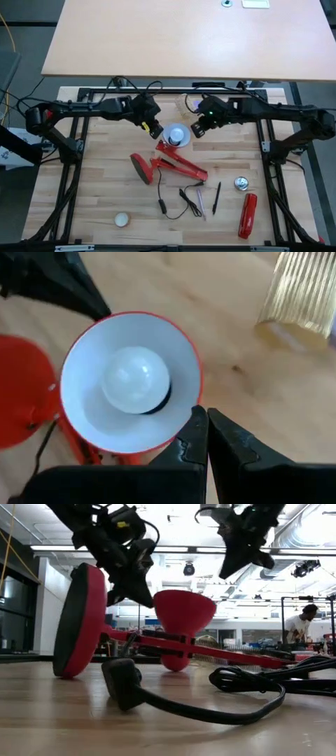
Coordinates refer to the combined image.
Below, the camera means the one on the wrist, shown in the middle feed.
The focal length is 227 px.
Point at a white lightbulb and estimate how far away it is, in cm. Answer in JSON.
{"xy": [136, 378], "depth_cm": 18.4}
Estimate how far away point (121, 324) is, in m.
0.201
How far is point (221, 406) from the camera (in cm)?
29.7
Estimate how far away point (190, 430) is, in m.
0.079
